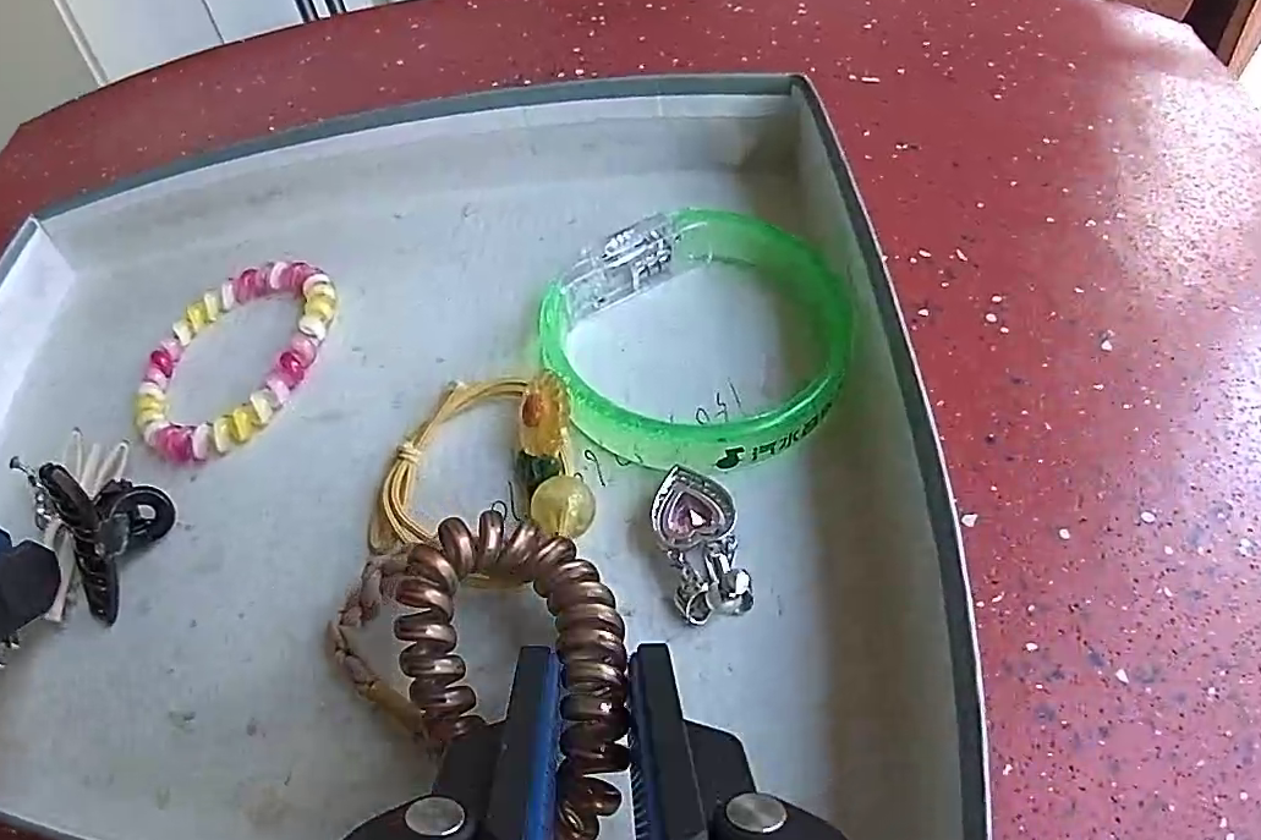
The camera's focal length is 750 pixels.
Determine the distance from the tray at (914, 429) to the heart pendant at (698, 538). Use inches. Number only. 1.9
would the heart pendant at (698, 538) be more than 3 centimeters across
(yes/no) no
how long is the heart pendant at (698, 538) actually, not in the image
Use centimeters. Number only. 3.1
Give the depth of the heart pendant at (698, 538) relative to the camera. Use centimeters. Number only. 15.1
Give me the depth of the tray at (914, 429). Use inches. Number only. 5.2
